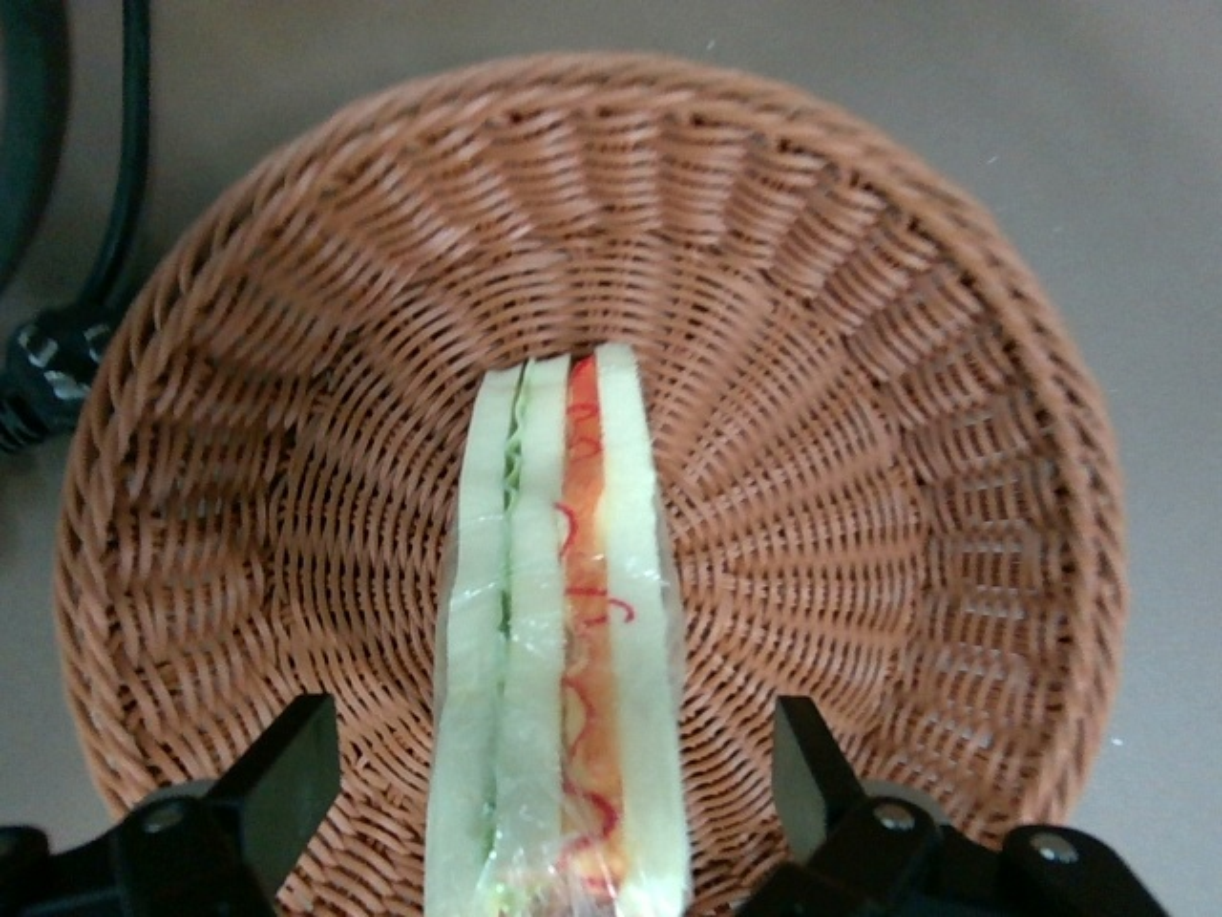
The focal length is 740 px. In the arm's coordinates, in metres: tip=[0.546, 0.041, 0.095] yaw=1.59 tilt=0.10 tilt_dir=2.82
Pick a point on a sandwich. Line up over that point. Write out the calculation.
Sandwich: at (564, 612)
Going straight down, the gripper lands at: (561, 705)
Gap right in the picture ≈ 0.001 m
Gap up in the picture ≈ 0.021 m
Picture right, in the arm's axes = (cos(yaw), sin(yaw)) = (cos(1.59), sin(1.59)) = (-0.019, 1.000)
Picture up, in the arm's axes = (-sin(yaw), cos(yaw)) = (-1.000, -0.019)
Move = gap right × picture right + gap up × picture up = 0.001 × (-0.019, 1.000) + 0.021 × (-1.000, -0.019) = (-0.021, 0.001) m
New position = tip + move = (0.546, 0.041) + (-0.021, 0.001) = (0.525, 0.042) m
Distance to move = √((-0.021)² + 0.001²) = 0.021 m
Already lined up (within 0.02 m)? 0.021 ≥ 0.02, so no
